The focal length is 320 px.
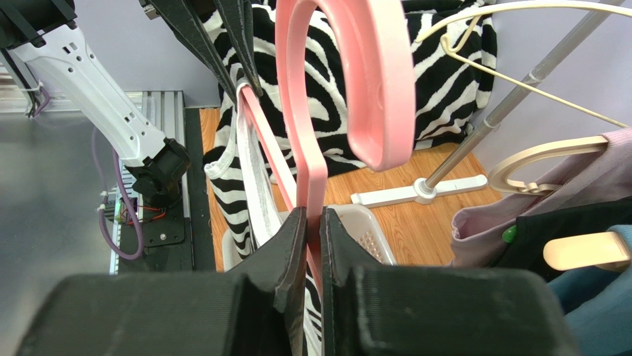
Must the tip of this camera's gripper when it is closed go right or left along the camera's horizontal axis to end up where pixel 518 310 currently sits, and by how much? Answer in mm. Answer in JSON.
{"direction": "right", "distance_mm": 21}

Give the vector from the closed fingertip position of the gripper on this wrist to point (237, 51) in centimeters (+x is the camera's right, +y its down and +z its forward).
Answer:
(-5.0, -10.3, 6.7)

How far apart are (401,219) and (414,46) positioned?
0.376 metres

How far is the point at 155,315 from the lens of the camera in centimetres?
3.1

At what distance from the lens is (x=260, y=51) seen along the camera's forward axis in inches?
24.38

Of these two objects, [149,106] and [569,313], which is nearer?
[569,313]

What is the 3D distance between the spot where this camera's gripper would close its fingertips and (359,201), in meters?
0.543

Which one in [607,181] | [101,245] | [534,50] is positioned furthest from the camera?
[534,50]

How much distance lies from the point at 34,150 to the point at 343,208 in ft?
2.029

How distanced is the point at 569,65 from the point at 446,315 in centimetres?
81.6

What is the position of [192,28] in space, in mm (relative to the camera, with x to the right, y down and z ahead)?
(-76, -95, 203)

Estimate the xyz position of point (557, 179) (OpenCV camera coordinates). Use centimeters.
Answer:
(23.4, 0.2, 30.1)

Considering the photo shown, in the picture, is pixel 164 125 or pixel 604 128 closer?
pixel 604 128

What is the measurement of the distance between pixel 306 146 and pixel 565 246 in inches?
9.74

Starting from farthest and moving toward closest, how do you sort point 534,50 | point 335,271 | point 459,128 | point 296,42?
point 459,128, point 534,50, point 296,42, point 335,271

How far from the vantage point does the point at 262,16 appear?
1.994ft

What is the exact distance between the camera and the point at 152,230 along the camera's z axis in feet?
1.864

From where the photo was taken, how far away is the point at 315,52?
0.625 m

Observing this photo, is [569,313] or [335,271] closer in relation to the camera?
[335,271]

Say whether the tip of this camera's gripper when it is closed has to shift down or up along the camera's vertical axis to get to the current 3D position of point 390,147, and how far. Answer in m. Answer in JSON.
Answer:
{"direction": "up", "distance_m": 0.025}

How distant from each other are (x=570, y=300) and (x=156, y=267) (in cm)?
56.5

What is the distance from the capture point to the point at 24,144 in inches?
24.68

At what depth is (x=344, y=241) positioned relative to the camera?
99mm

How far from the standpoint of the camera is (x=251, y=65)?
22.2 cm

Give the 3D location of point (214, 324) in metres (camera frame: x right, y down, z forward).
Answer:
(-0.009, 0.014, 0.031)

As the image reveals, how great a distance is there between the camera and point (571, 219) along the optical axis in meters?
0.281

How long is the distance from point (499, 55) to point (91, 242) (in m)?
0.960
